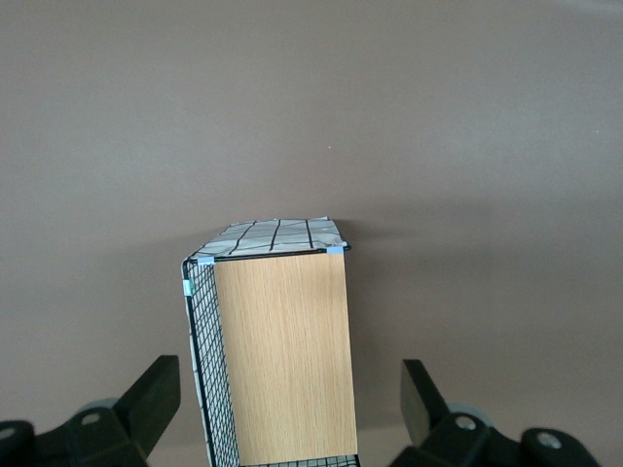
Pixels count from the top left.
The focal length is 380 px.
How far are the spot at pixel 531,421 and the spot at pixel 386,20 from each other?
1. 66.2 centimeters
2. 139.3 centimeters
1
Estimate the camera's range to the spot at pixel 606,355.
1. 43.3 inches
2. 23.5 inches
2
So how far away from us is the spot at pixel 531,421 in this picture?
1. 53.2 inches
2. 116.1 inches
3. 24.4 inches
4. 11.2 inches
3
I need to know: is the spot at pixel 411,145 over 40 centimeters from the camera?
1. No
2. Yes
2
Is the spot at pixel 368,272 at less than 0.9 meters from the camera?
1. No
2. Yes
2
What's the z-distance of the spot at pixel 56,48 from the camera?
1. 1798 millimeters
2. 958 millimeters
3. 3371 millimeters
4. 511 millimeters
4
